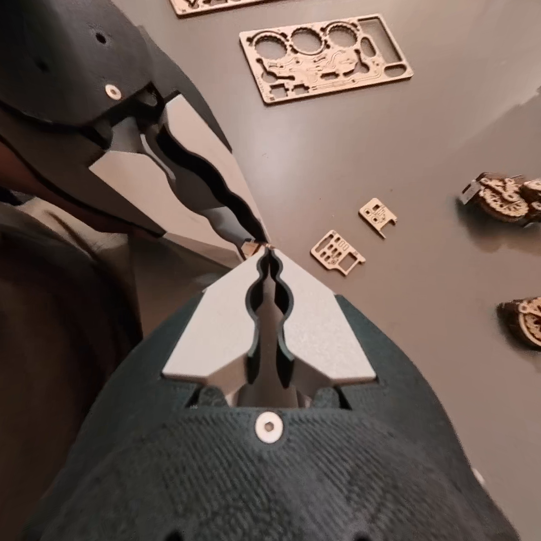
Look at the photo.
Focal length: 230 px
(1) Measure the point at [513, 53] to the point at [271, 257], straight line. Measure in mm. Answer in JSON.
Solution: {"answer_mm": 403}
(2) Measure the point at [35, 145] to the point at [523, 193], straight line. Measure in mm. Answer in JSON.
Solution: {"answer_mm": 320}
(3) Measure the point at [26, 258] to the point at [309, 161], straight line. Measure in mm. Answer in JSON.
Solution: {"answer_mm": 234}
